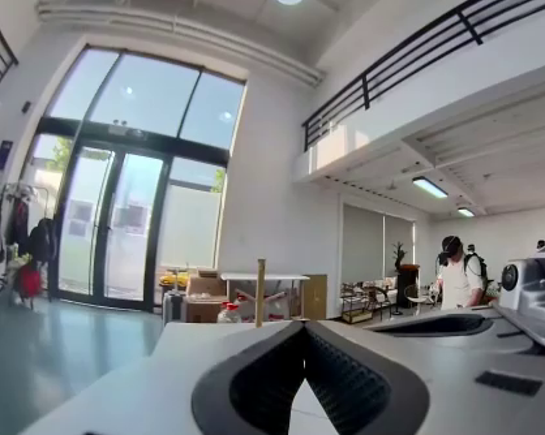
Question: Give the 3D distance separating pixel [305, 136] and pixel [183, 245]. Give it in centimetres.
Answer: I'd say 292.1 centimetres.

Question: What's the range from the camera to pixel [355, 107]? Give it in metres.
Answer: 2.519 metres or so.

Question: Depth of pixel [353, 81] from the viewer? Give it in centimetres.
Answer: Somewhere near 244.8 centimetres.

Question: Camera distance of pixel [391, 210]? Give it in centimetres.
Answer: The camera is 461.8 centimetres from pixel [391, 210].

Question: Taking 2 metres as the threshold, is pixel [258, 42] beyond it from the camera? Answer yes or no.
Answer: Yes

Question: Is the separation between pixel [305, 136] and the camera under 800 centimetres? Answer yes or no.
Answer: Yes

